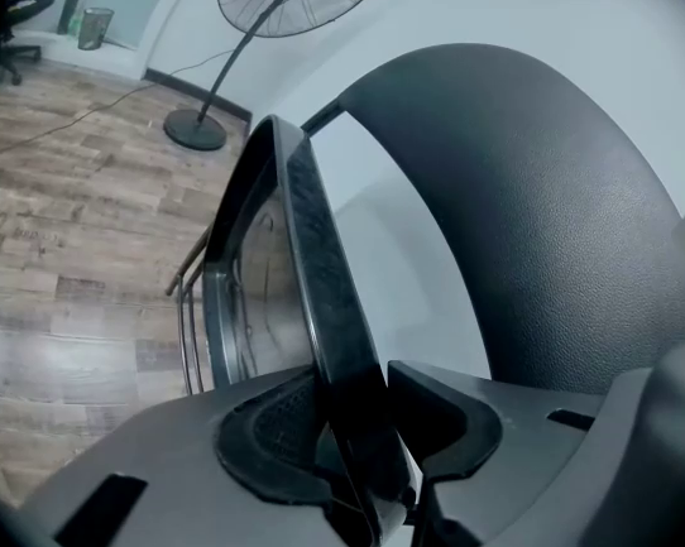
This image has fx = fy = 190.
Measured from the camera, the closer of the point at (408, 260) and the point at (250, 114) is the point at (408, 260).
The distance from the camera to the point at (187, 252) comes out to 66.2 cm.
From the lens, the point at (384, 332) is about 31.2 cm away.
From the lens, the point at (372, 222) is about 35.2 cm away.
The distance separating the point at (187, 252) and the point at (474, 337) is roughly 93.6 cm.
